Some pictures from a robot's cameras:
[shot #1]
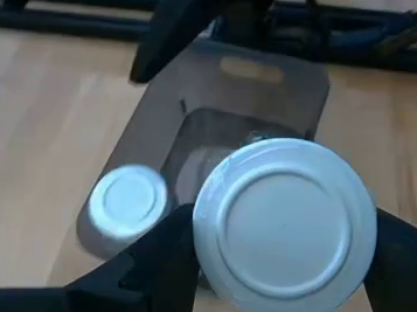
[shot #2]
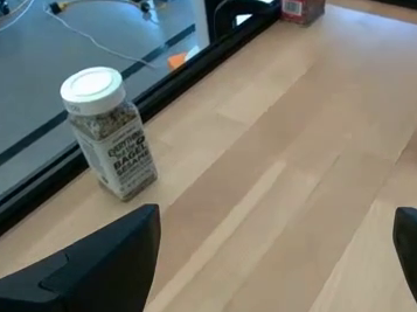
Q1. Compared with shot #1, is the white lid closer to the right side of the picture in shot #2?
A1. No

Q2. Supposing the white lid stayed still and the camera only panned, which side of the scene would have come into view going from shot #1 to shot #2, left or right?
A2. Right

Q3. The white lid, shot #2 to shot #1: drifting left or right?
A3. Right

